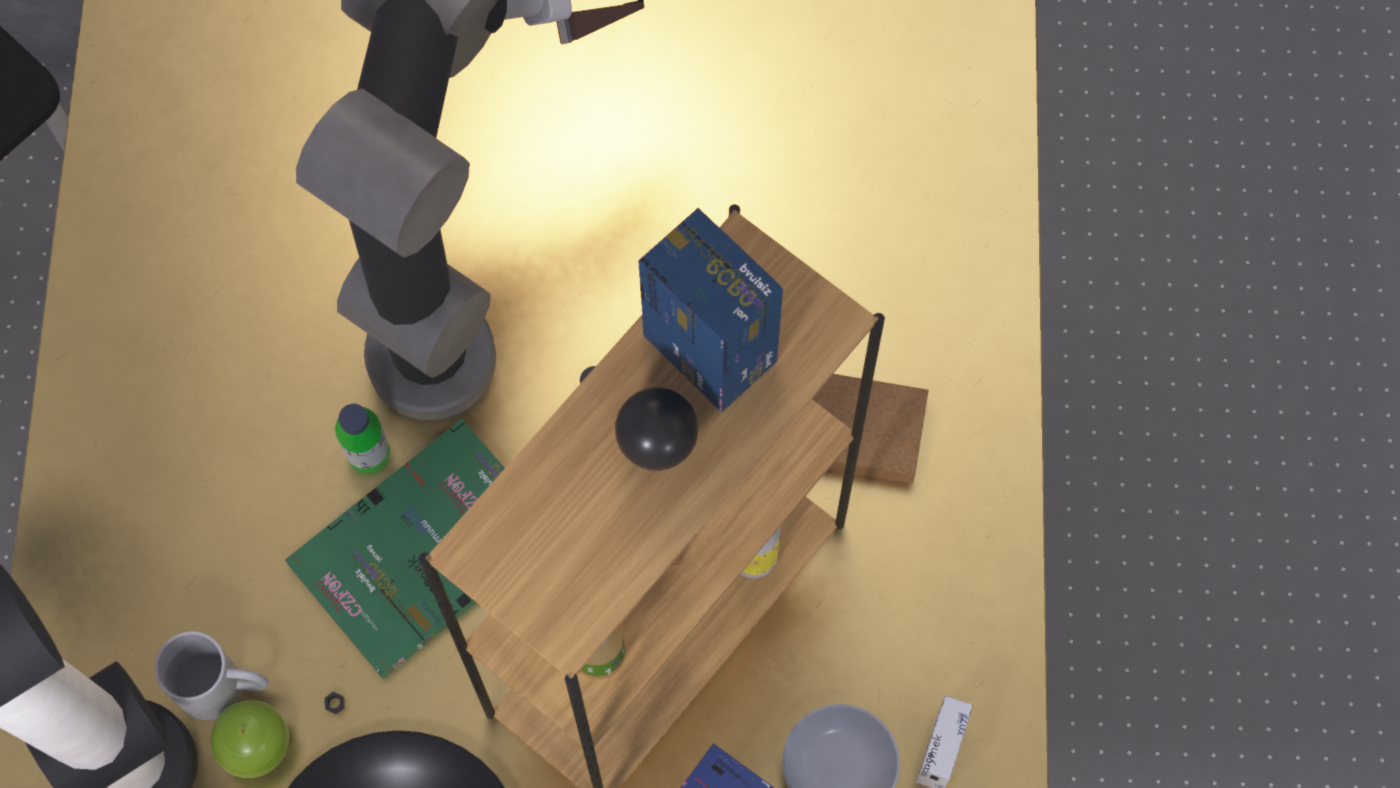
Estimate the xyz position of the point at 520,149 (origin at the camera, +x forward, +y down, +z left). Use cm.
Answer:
(274.4, -27.5, 20.2)

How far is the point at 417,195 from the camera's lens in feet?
7.049

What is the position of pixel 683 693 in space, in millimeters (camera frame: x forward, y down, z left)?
(2537, 311, 17)

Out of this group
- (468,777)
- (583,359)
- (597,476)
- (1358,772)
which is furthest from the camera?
(1358,772)

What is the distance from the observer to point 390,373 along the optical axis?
8.600 feet

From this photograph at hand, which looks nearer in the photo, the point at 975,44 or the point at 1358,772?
the point at 975,44

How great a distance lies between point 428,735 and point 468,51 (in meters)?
0.699

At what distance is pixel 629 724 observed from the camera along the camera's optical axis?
8.289 feet

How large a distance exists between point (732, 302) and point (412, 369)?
808 mm

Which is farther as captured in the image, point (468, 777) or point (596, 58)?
point (596, 58)

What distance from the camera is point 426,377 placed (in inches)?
102.17

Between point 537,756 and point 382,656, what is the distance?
19.2 cm

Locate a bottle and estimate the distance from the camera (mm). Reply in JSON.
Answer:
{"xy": [362, 438], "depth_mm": 2535}

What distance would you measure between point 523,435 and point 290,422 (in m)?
0.253

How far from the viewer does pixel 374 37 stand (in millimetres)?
2281

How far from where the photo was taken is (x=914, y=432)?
2602mm

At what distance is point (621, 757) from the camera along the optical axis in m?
2.515

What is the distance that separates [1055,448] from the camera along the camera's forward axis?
3.532 metres
